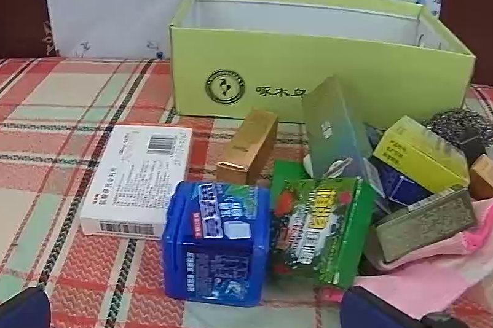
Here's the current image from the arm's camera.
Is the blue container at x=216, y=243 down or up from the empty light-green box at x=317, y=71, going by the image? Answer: down
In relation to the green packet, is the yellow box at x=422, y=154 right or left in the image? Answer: right
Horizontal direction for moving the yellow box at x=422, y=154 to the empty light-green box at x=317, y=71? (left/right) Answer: left
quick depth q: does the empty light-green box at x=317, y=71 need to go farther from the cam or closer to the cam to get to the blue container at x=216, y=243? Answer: closer
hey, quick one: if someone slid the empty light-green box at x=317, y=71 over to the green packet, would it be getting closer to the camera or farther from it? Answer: closer
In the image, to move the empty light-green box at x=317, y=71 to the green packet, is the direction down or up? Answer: down
